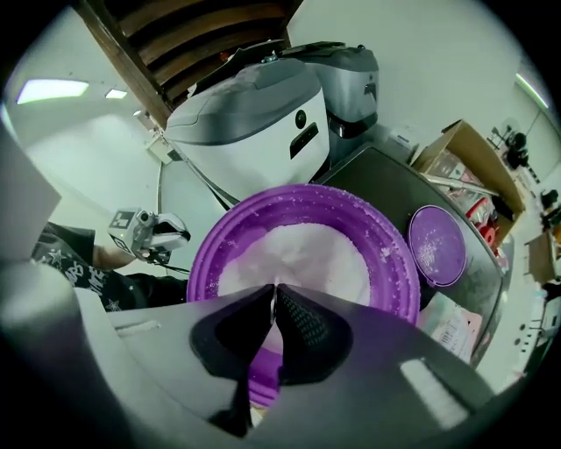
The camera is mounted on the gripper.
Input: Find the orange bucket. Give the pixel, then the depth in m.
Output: I don't see the orange bucket anywhere in the frame.
